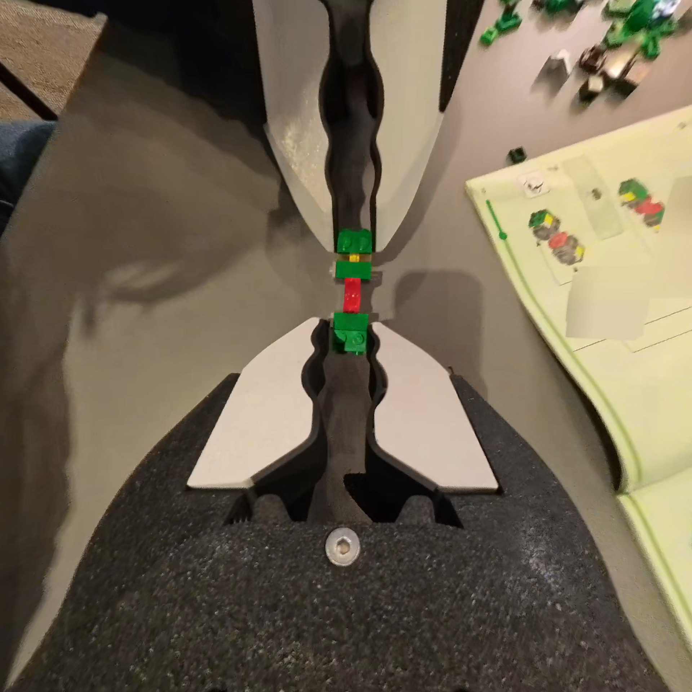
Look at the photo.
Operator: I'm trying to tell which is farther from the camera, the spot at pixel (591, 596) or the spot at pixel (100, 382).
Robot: The spot at pixel (100, 382)
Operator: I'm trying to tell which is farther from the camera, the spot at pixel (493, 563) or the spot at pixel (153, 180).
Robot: The spot at pixel (153, 180)
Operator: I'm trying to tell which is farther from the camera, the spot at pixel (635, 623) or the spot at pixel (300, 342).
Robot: The spot at pixel (635, 623)
